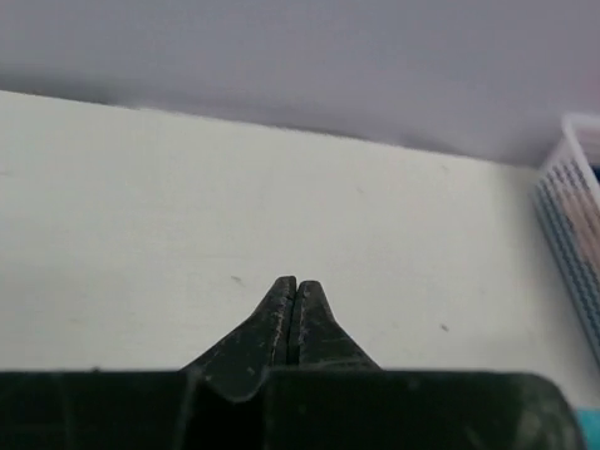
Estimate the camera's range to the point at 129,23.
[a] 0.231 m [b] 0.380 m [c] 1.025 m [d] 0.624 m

b

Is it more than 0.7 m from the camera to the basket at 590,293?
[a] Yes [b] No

b

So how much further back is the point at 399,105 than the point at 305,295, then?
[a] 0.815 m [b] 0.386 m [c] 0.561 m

b

